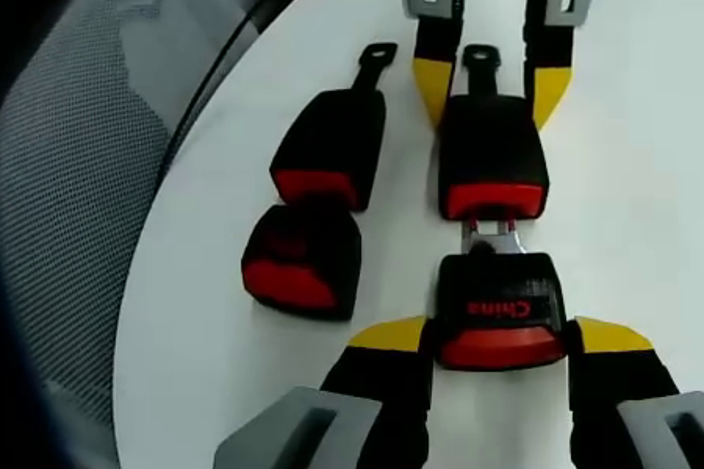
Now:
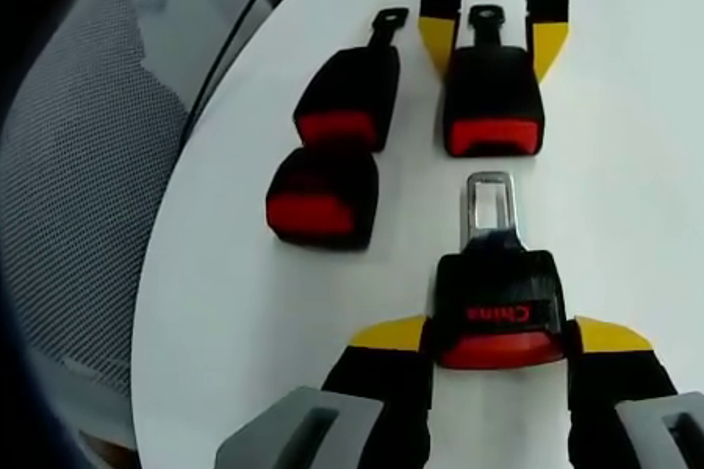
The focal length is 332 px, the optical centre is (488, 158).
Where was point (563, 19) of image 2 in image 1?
[566, 64]
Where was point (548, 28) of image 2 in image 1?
[550, 74]
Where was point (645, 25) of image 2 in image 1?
[646, 66]
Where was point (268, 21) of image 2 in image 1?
[253, 47]
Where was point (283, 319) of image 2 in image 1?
[265, 383]
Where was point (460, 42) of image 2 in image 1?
[455, 89]
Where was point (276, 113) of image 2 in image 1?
[255, 155]
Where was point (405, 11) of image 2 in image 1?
[394, 47]
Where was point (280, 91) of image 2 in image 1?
[261, 130]
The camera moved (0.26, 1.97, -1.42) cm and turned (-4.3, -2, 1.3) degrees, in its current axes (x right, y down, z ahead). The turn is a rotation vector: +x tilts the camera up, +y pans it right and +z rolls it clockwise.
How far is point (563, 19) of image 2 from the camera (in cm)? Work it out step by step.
In image 1: (566, 64)
Lens distortion: too large to triangulate
Estimated depth ≈ 18.3 cm
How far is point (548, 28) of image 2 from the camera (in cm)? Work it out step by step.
In image 1: (550, 74)
Lens distortion: too large to triangulate
Estimated depth ≈ 18.6 cm
